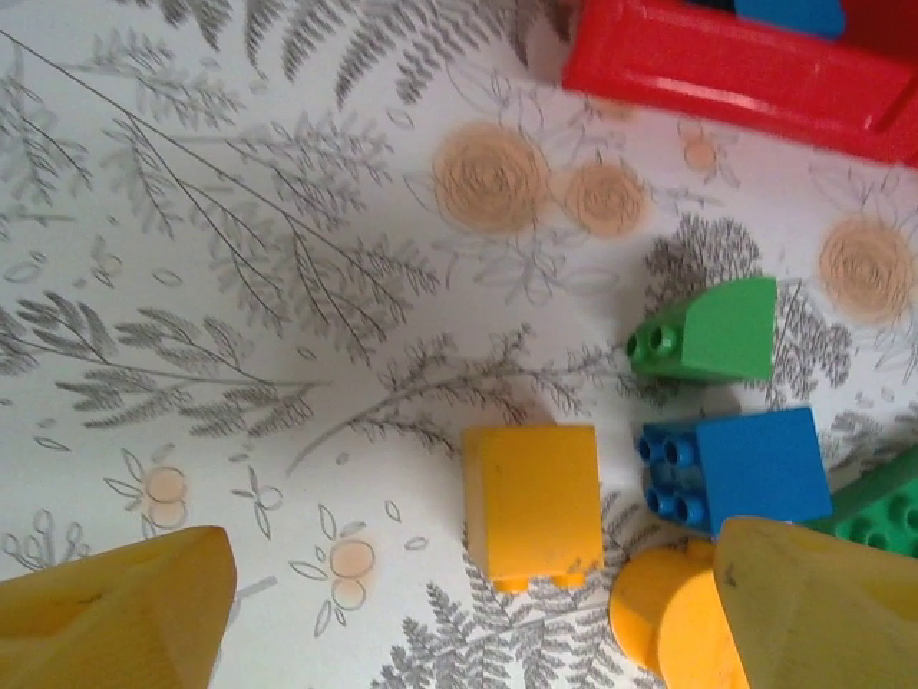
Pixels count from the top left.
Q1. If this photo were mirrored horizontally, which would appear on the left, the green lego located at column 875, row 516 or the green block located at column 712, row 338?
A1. the green lego

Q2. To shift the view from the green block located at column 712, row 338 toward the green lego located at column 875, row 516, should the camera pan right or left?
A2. right

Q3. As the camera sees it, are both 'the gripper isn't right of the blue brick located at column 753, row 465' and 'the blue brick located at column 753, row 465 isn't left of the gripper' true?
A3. yes

